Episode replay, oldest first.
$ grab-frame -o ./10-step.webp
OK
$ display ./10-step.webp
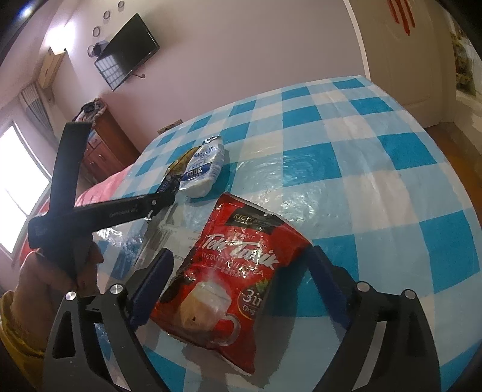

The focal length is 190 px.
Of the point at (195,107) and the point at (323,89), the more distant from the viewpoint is the point at (195,107).
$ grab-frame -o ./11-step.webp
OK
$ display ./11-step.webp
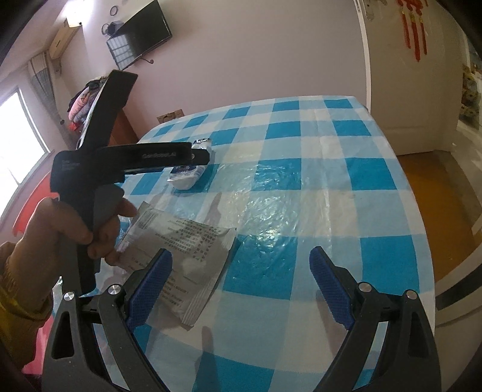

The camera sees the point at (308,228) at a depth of 158 millimetres.
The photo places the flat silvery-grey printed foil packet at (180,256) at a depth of 154 millimetres.
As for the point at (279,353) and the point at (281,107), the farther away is the point at (281,107).
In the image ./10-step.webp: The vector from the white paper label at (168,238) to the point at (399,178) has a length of 212 millimetres.
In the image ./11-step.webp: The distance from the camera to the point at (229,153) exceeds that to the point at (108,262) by 128 millimetres.
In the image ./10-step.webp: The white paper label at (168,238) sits 154 millimetres from the camera.
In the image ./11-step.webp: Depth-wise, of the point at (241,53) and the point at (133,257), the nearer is the point at (133,257).
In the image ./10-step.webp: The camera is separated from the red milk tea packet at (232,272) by 96 millimetres.
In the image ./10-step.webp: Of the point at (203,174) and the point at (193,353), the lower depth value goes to the point at (193,353).
